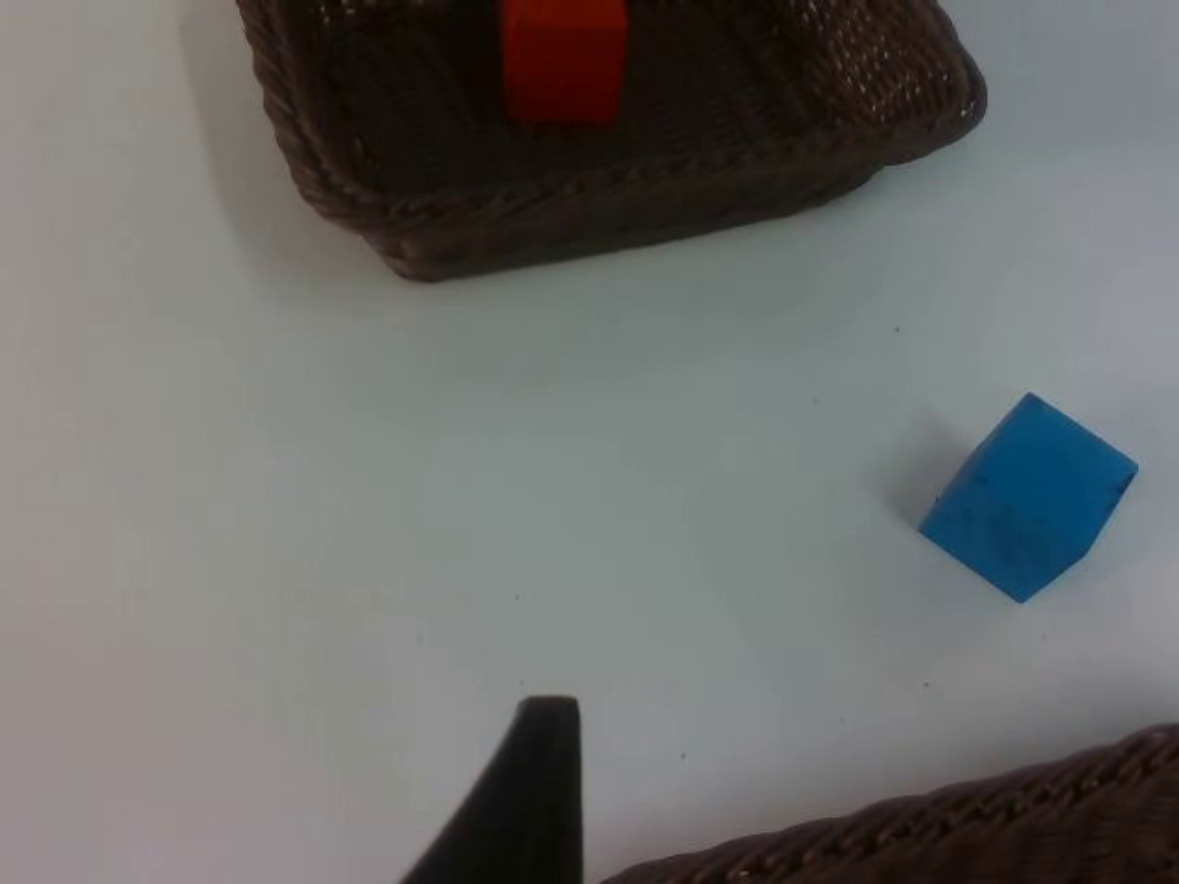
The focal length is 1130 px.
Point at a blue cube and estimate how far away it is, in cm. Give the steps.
Pixel: (1025, 498)
Opposite edges: (978, 573), (1082, 426)
Size in pixels = √((1082 - 978)² + (573 - 426)²) = 180 px
Physical size ≈ 6.8 cm
Distance = focal length × physical size / size in pixels = 1130 × 6.8 / 180 = 42.7 cm
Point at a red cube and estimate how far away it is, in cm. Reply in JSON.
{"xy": [562, 58], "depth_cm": 47.6}
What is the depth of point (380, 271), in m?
0.480
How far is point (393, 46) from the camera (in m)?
0.524
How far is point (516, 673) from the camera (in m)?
0.403
